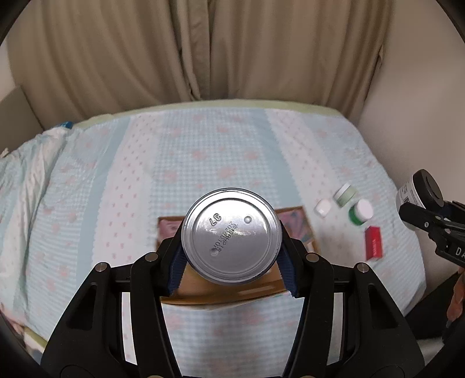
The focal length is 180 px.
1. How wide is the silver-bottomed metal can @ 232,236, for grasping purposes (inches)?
2.2
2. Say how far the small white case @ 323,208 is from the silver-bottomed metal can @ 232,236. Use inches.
16.5
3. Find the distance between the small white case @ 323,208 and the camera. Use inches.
17.0
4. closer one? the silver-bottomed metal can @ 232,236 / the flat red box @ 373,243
silver-bottomed metal can
